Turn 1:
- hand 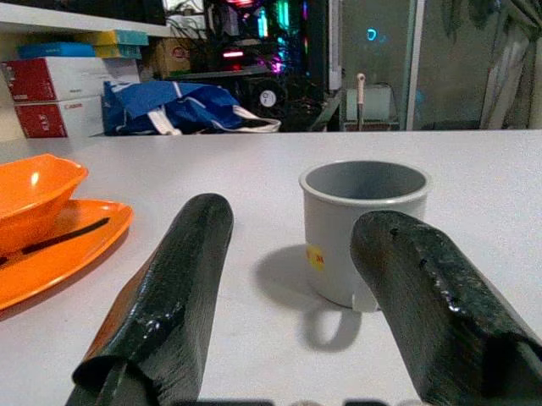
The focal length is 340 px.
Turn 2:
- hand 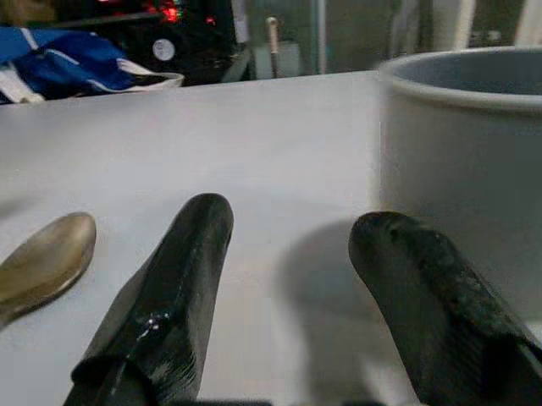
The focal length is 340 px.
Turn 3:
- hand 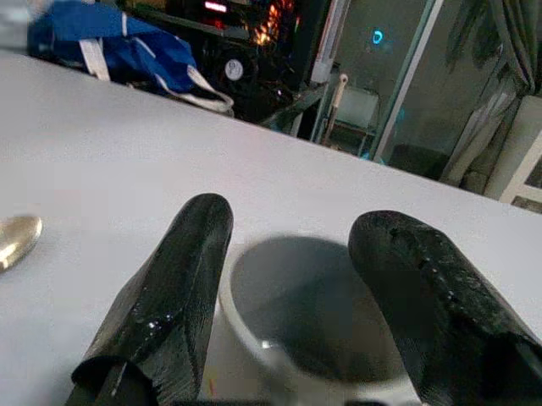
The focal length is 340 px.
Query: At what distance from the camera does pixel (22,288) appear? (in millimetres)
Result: About 196 mm.
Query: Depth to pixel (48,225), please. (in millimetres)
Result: About 248 mm.
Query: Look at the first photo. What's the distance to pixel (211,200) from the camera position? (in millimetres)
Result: About 97 mm.
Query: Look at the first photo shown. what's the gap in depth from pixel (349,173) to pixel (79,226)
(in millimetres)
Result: About 101 mm.
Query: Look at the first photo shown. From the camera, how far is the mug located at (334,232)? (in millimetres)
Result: About 208 mm.
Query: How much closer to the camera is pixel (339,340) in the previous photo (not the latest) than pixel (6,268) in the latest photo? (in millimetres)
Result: 96 mm.
